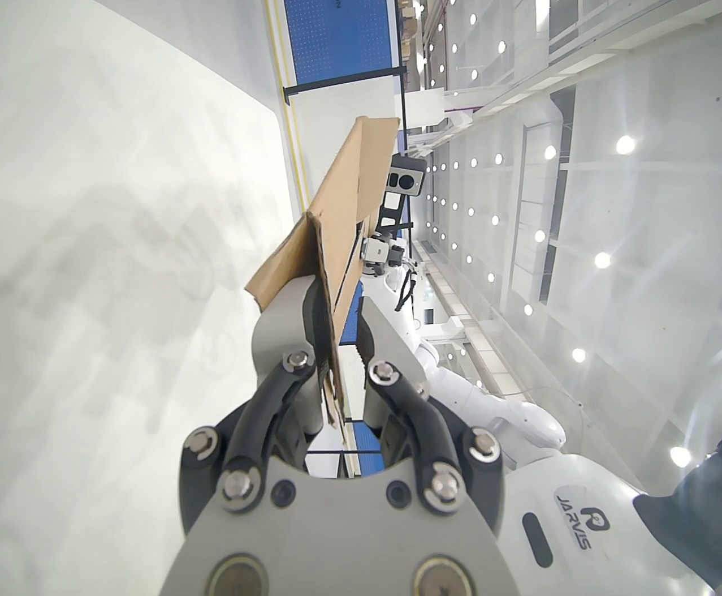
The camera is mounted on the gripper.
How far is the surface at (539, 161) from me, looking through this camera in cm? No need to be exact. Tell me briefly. Roughly 450 cm from the viewpoint.
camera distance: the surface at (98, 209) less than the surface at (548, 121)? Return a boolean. true
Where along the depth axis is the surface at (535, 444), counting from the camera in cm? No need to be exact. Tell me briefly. Estimated at 54 cm.
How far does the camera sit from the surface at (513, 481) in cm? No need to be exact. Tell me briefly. Close to 44 cm.
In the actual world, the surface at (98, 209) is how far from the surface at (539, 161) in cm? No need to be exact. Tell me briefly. roughly 576 cm
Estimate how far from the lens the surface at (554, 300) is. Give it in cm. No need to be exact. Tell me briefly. Roughly 453 cm from the viewpoint.
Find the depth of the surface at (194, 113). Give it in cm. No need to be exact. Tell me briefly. 29 cm, roughly.
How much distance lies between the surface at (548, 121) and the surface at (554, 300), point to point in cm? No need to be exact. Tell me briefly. Approximately 279 cm.
